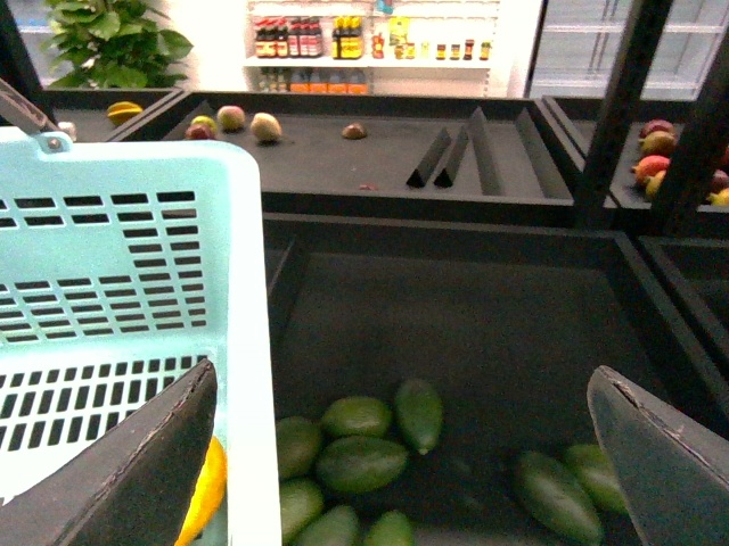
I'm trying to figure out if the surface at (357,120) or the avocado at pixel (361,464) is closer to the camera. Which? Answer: The avocado at pixel (361,464) sits closer.
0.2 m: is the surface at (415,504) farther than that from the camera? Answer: Yes.
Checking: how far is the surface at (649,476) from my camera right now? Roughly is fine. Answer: 0.08 m or so.
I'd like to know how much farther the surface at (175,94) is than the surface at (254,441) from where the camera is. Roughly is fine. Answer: 1.31 m behind.
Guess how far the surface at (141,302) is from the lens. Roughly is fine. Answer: It's about 0.38 m away.
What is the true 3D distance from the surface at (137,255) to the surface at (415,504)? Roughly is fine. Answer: Looks like 0.37 m.
